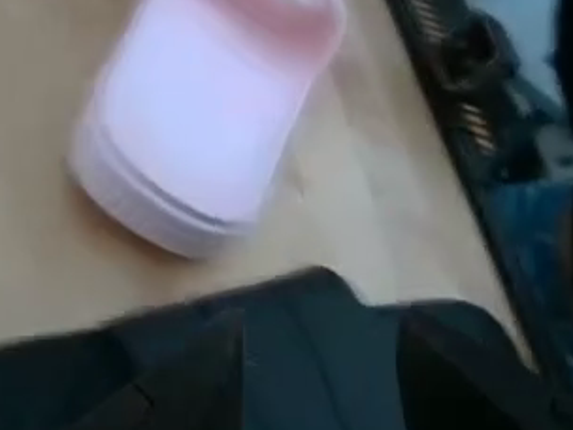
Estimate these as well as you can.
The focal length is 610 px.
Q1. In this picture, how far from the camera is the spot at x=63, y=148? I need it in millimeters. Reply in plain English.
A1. I'd estimate 221 mm.

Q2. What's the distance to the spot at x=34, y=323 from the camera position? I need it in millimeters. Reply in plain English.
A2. The depth is 181 mm.

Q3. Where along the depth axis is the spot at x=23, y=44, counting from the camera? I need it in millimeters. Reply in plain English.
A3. Around 235 mm.

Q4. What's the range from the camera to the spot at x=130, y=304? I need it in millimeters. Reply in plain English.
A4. The depth is 206 mm.

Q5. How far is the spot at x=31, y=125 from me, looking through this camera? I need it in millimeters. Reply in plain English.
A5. Looks like 217 mm.

